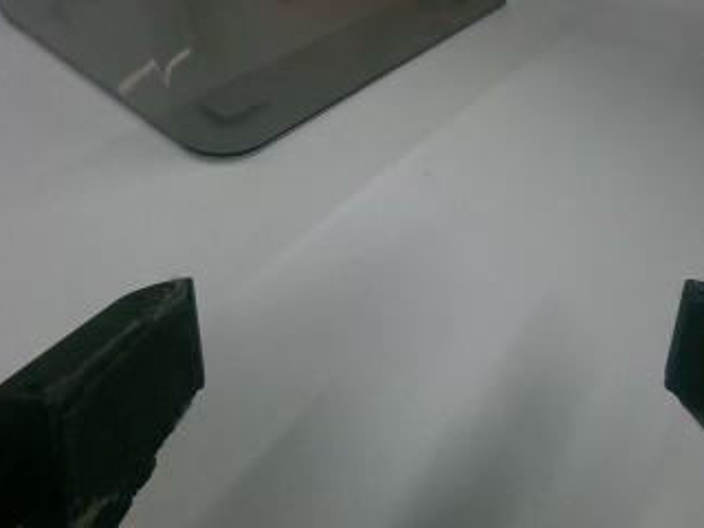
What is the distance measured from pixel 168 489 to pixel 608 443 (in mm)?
114

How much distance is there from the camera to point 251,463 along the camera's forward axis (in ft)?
0.392

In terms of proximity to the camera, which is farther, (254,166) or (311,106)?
(311,106)

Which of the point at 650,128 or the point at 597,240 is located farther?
the point at 650,128

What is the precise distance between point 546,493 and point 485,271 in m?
0.069

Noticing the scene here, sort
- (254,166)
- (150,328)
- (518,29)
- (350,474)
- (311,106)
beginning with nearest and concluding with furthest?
1. (150,328)
2. (350,474)
3. (254,166)
4. (311,106)
5. (518,29)

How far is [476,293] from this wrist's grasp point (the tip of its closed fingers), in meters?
0.046

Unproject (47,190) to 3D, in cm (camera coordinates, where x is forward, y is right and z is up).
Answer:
(17.0, -10.3, 2.5)

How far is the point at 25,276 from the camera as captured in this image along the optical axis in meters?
0.149

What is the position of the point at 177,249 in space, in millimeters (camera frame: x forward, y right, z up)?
(157, -55, 5)

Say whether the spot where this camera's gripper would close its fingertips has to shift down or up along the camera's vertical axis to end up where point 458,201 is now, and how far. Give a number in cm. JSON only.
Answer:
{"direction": "up", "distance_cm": 3.1}

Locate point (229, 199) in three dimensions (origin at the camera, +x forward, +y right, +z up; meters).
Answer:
(0.172, -0.042, 0.023)

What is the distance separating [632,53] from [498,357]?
0.217 m

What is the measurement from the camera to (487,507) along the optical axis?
115 millimetres

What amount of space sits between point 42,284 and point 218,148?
0.074m

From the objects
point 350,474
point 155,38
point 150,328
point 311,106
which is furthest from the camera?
point 155,38

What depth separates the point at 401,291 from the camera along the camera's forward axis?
152mm

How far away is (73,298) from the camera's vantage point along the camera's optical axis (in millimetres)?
145

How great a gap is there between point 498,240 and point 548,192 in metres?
0.036

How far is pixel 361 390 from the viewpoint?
0.432ft

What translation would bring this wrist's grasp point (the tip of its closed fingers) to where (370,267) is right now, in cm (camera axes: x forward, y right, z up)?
(4.5, -1.3, 0.6)

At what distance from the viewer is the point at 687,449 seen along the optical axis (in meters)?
0.125

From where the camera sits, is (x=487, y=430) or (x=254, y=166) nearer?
(x=487, y=430)

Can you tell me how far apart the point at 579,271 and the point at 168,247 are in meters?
0.138

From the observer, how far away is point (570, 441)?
0.411 ft

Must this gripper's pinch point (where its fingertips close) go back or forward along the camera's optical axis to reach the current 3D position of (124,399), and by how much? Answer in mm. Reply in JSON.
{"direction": "back", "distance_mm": 42}

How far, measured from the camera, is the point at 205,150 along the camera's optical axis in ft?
0.602
